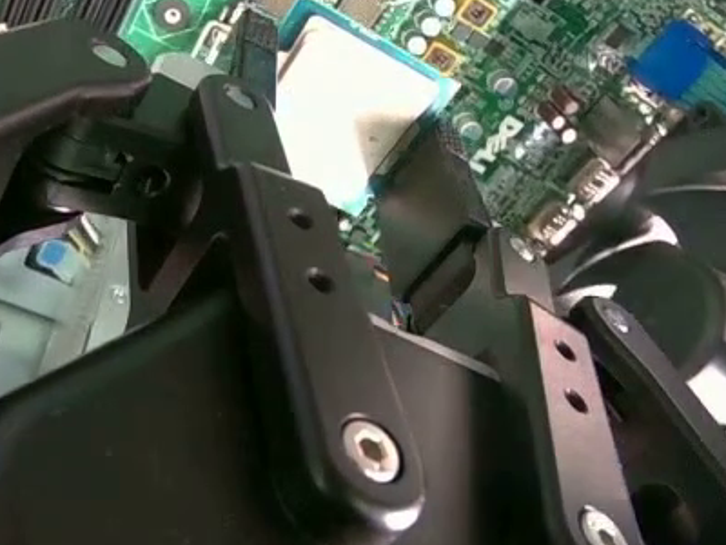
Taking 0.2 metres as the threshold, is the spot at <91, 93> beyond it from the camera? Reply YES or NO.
NO

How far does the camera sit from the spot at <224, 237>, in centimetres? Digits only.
9

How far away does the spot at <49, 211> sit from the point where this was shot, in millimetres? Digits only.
102

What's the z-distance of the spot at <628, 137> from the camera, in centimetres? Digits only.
24

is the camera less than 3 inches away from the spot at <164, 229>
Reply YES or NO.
NO

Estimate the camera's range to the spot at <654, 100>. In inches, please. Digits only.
10

